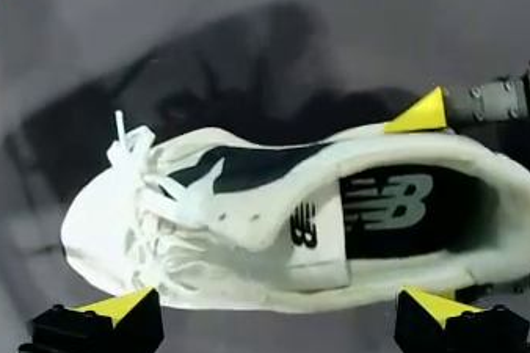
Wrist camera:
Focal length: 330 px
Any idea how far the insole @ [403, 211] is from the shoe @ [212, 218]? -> 4.0 inches
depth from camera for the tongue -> 5.2 inches
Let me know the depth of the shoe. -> 5.3 inches
